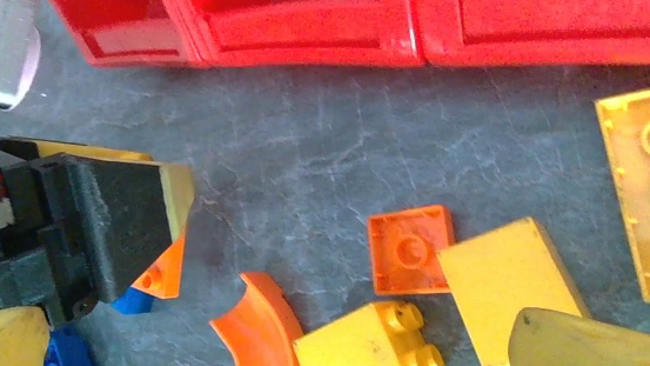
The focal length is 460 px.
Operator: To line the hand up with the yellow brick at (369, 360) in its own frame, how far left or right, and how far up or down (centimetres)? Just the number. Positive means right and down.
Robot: [3.1, 6.1]
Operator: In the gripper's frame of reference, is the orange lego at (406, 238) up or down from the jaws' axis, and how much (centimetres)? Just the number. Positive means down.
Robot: 3.5
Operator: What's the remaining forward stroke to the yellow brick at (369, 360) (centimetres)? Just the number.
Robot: 4.4
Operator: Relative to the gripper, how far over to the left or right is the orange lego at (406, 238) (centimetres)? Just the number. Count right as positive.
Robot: 5.0
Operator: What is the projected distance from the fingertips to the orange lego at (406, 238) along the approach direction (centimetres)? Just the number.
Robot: 8.0
